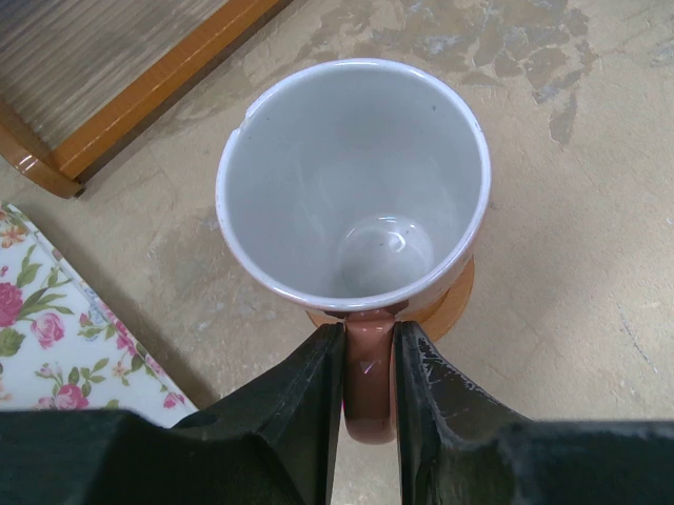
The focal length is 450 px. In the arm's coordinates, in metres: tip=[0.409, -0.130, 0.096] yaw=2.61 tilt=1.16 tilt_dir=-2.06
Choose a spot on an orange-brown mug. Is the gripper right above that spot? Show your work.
Orange-brown mug: at (352, 199)
Where the gripper would land: (370, 333)
Error right in the picture ≈ -0.014 m
Error up in the picture ≈ 0.063 m
Picture right, in the arm's axes = (cos(yaw), sin(yaw)) = (cos(2.61), sin(2.61)) = (-0.862, 0.507)
Picture up, in the arm's axes = (-sin(yaw), cos(yaw)) = (-0.507, -0.862)
Move = error right * picture right + error up * picture up = -0.014 * (-0.862, 0.507) + 0.063 * (-0.507, -0.862) = (-0.020, -0.061) m
New position = tip + move = (0.409, -0.130) + (-0.020, -0.061) = (0.389, -0.191) m
Distance to move = sqrt((-0.020)^2 + (-0.061)^2) = 0.064 m
Lined up (within 0.02 m)? 0.064 >= 0.02, so no
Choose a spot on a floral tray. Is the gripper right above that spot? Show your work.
Floral tray: at (41, 351)
Where the gripper would land: (370, 333)
Error right in the picture ≈ -0.186 m
Error up in the picture ≈ 0.004 m
Picture right, in the arm's axes = (cos(yaw), sin(yaw)) = (cos(2.61), sin(2.61)) = (-0.862, 0.507)
Picture up, in the arm's axes = (-sin(yaw), cos(yaw)) = (-0.507, -0.862)
Move = error right * picture right + error up * picture up = -0.186 * (-0.862, 0.507) + 0.004 * (-0.507, -0.862) = (0.158, -0.098) m
New position = tip + move = (0.409, -0.130) + (0.158, -0.098) = (0.567, -0.228) m
Distance to move = sqrt(0.158^2 + (-0.098)^2) = 0.186 m
Lined up (within 0.02 m)? 0.186 >= 0.02, so no
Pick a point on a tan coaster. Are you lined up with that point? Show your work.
Tan coaster: at (438, 316)
Where the gripper would land: (370, 333)
Error right in the picture ≈ 0.021 m
Error up in the picture ≈ 0.019 m
Picture right, in the arm's axes = (cos(yaw), sin(yaw)) = (cos(2.61), sin(2.61)) = (-0.862, 0.507)
Picture up, in the arm's axes = (-sin(yaw), cos(yaw)) = (-0.507, -0.862)
Move = error right * picture right + error up * picture up = 0.021 * (-0.862, 0.507) + 0.019 * (-0.507, -0.862) = (-0.028, -0.006) m
New position = tip + move = (0.409, -0.130) + (-0.028, -0.006) = (0.381, -0.136) m
Distance to move = sqrt((-0.028)^2 + (-0.006)^2) = 0.029 m
Lined up (within 0.02 m)? 0.029 >= 0.02, so no
